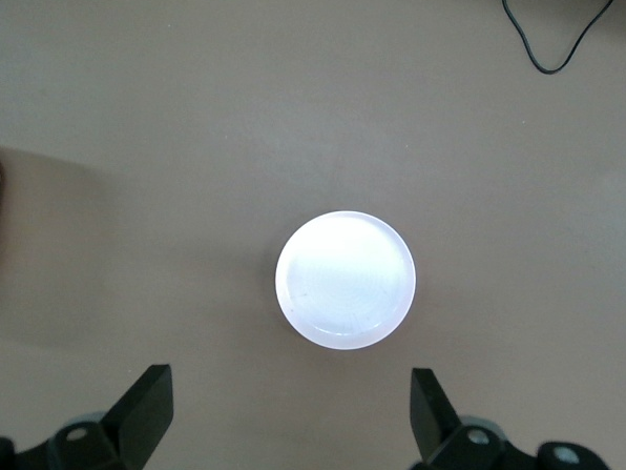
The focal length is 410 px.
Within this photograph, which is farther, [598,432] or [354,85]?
[598,432]

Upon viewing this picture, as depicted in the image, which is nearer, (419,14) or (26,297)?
(419,14)

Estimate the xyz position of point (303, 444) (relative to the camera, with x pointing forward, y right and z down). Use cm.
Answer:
(57.5, -1.4, 29.5)

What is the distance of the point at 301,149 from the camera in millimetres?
538

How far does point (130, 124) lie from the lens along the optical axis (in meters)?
0.539

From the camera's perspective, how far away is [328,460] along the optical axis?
22.68 inches

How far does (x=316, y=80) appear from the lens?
52.9cm

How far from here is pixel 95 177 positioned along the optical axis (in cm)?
54.6

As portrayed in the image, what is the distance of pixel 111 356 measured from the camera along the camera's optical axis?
0.568 meters

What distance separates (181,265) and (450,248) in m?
0.365

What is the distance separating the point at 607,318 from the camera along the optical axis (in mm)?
550

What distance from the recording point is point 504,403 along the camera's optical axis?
56.4 centimetres

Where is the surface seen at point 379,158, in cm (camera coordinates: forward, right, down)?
(53.7, 8.9, -10.2)

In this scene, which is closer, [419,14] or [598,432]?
[419,14]

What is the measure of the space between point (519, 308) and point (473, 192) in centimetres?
17.2

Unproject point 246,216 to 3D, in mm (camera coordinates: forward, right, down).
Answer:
(547, -89, -26)

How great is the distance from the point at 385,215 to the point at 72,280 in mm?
435

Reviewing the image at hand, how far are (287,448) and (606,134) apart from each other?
0.613 meters

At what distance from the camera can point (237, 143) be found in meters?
0.539

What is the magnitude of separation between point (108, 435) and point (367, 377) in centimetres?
49.0

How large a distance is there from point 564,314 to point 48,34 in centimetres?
78.6
